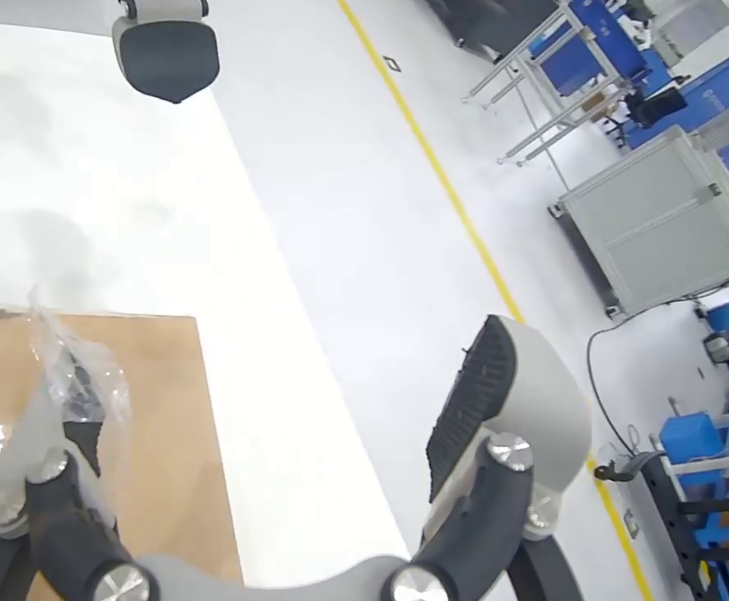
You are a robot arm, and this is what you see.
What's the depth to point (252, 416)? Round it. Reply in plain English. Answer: From where the picture was taken, point (252, 416) is about 0.41m away.
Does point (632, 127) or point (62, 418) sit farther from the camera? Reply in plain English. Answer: Of point (632, 127) and point (62, 418), the one farther from the camera is point (632, 127).
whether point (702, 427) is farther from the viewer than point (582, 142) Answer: No.
